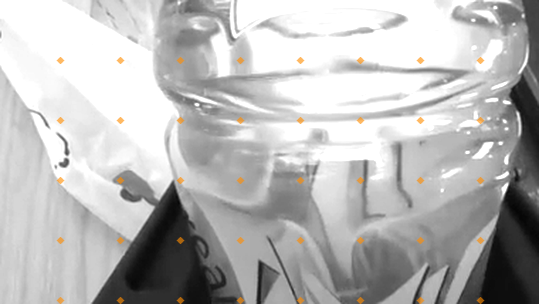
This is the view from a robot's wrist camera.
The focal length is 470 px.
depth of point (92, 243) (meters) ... 0.228
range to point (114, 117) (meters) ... 0.200
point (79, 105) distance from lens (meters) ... 0.194
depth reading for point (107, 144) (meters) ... 0.204
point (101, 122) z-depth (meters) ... 0.199
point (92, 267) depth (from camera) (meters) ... 0.222
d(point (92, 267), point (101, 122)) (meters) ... 0.072
